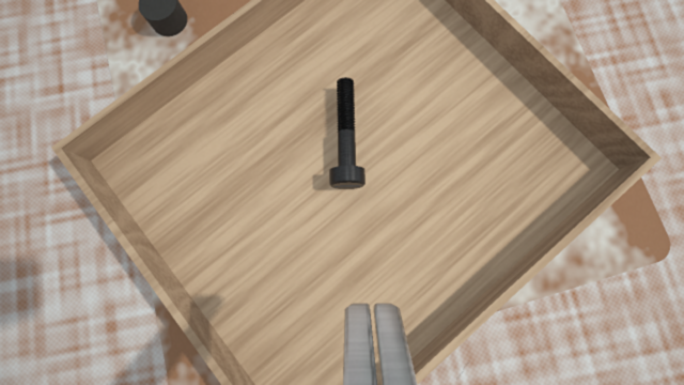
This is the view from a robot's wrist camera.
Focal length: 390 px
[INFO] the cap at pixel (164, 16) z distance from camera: 0.224 m
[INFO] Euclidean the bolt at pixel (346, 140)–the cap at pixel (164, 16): 0.129 m
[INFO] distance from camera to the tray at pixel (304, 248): 0.210 m
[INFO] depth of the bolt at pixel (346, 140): 0.206 m
